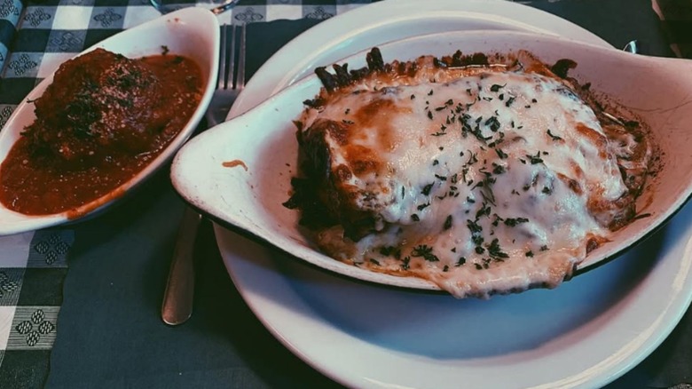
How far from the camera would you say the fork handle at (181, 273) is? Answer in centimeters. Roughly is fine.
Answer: 50
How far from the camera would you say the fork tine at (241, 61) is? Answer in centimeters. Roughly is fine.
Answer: 57
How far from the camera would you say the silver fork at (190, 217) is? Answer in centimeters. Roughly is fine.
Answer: 52
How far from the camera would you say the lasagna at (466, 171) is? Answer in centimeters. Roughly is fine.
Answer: 46
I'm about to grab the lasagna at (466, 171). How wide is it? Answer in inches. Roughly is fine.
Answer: 5
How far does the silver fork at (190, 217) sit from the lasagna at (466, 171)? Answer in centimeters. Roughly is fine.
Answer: 16
